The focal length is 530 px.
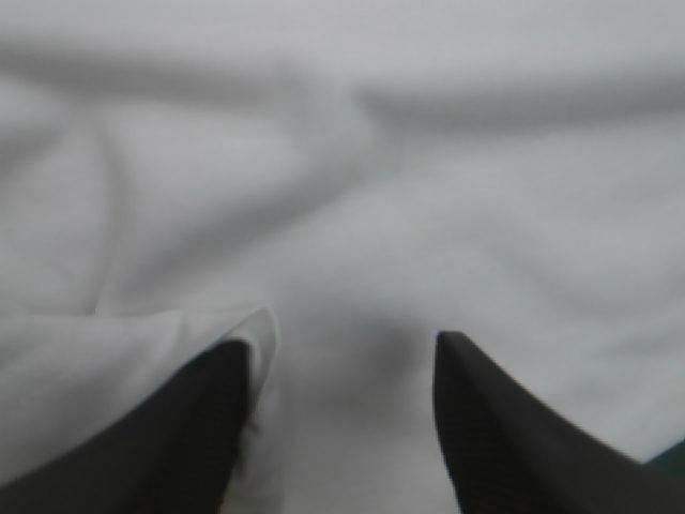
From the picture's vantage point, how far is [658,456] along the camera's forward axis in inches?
7.29

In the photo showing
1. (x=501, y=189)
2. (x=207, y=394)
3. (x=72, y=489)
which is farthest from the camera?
(x=501, y=189)

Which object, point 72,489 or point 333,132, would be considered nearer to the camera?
point 72,489

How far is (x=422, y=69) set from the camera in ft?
0.38

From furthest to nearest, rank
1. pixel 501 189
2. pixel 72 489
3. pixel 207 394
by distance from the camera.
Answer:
pixel 501 189 > pixel 207 394 > pixel 72 489

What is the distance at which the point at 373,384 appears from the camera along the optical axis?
0.462 ft

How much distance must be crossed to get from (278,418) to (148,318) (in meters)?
0.04

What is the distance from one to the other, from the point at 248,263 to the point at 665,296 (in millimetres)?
127

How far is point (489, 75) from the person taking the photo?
0.12 m

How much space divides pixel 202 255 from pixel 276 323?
25 millimetres

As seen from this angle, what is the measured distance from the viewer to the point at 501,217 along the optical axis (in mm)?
136

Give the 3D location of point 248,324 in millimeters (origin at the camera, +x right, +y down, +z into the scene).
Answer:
(-20, 22, 121)

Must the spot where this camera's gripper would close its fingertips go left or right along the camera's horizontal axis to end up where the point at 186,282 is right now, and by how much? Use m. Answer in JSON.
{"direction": "left", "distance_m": 0.035}

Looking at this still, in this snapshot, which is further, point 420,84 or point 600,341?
point 600,341

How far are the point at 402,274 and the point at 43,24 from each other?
92mm

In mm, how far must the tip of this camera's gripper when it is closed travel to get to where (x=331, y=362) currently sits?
16

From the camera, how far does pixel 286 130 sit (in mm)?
113

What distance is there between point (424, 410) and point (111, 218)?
0.318 feet

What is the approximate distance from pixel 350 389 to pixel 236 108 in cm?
7.7

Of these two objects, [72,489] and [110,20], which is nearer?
[72,489]

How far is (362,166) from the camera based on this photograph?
0.396 ft

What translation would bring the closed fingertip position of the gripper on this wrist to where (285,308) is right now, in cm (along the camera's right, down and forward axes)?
(-1.4, -1.3, 0.7)

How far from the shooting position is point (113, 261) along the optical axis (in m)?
0.11

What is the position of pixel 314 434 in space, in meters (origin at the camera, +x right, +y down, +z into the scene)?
(-0.006, 0.054, 0.140)

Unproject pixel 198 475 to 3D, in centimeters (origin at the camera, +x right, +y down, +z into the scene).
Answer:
(-2.3, 4.0, 8.7)

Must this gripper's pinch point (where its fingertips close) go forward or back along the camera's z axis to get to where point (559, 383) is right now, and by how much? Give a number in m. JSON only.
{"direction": "forward", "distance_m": 0.041}

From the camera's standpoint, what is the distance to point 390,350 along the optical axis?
0.14m
